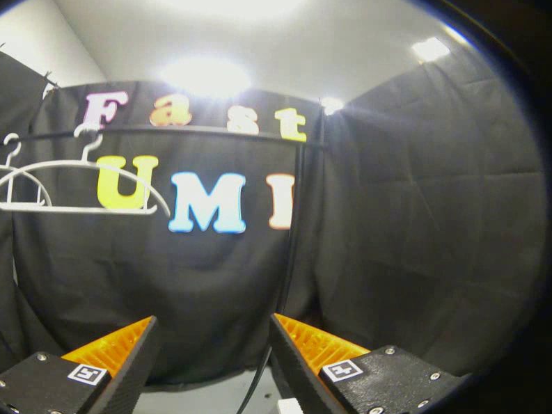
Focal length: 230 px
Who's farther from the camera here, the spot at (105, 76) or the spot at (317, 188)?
the spot at (105, 76)
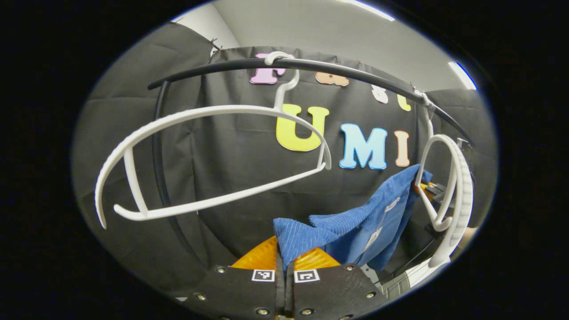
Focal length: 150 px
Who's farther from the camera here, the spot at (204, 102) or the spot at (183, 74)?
the spot at (204, 102)
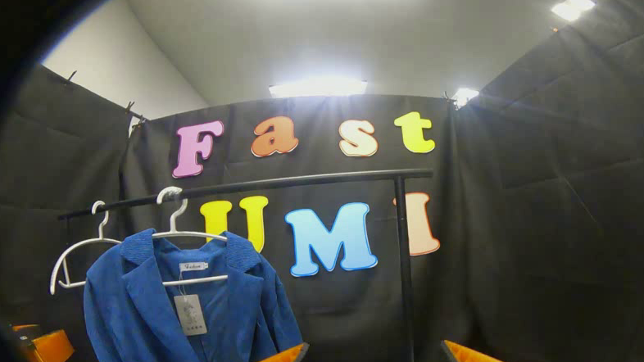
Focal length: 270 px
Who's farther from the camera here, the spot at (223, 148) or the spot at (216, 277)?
the spot at (223, 148)
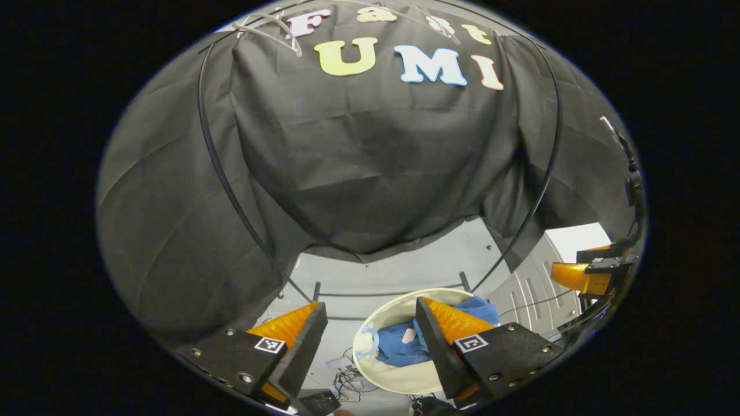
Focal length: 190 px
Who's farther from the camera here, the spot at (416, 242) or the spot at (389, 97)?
the spot at (416, 242)
